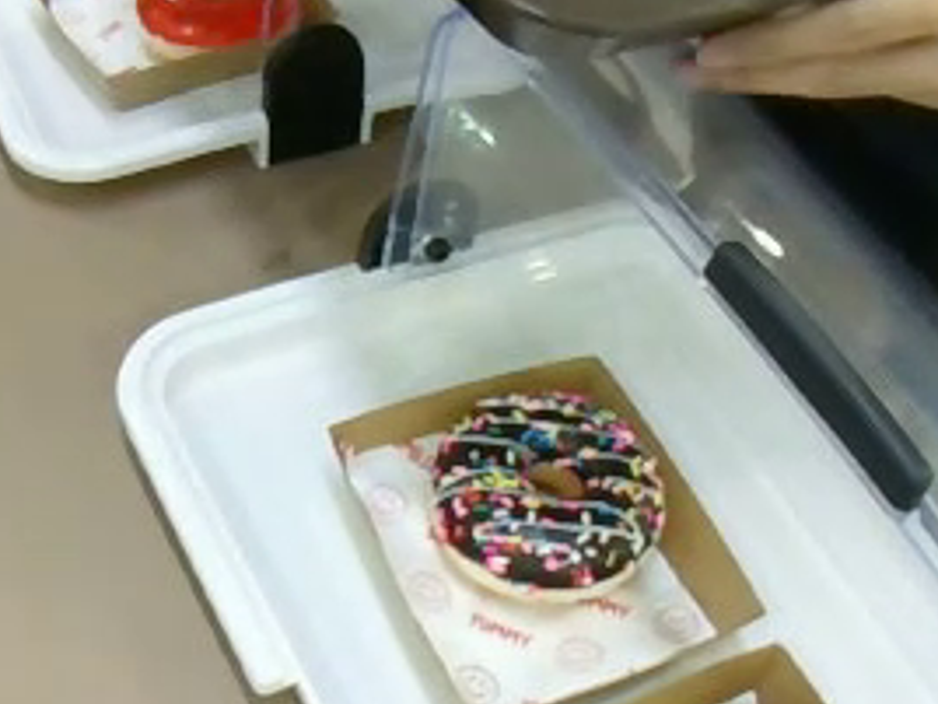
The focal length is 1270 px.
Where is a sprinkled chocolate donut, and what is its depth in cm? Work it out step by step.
Position in the image: (544, 485)
Endpoints: (435, 497), (663, 497)
Span in pixels = 663 − 435 = 228 px
True span ≈ 9.1 cm
Depth = focal length × true span ÷ span in pixels = 1270 × 9.1 ÷ 228 = 50.7 cm
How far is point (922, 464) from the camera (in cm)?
31.2
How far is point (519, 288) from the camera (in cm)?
59.1
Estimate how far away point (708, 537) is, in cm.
50.0
